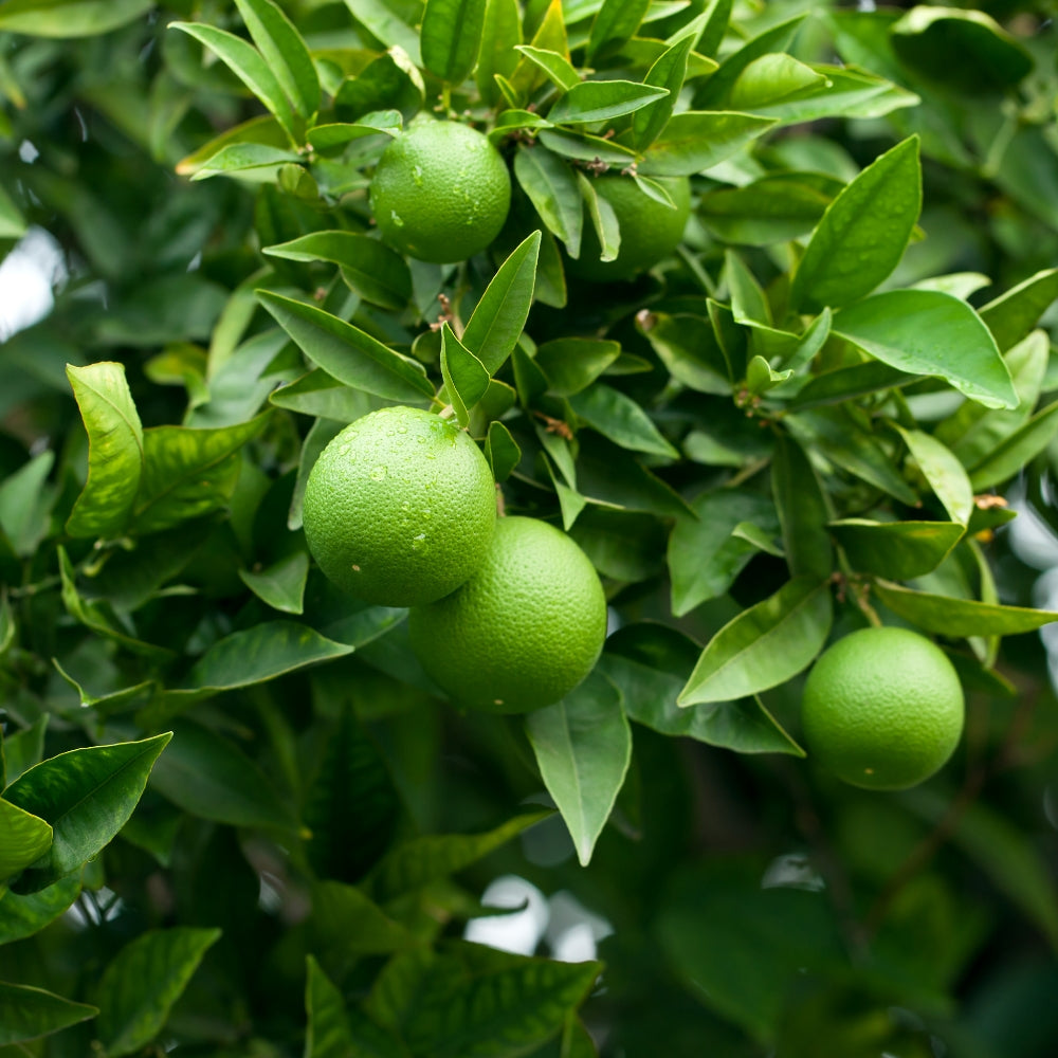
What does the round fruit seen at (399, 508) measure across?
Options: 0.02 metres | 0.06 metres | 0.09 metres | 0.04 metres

0.06 metres

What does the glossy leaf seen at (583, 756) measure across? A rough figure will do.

0.03 metres

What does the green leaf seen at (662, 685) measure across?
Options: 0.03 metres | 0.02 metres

0.03 metres

